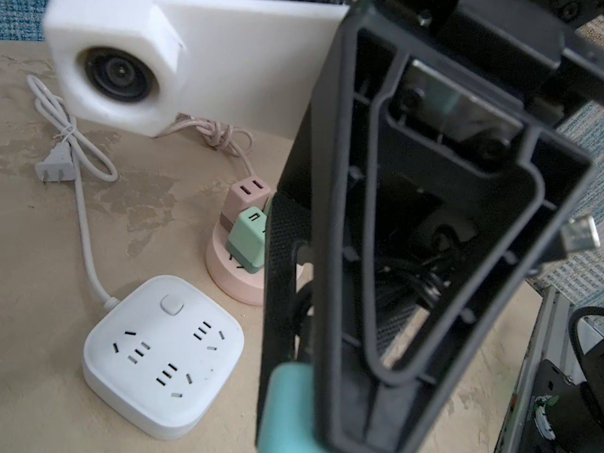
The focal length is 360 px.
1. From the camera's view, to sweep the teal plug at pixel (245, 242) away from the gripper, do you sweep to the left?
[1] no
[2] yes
2
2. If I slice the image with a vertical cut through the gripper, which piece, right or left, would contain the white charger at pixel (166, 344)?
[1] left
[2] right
1
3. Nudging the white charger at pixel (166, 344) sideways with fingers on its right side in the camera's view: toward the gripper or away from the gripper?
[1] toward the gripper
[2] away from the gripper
2
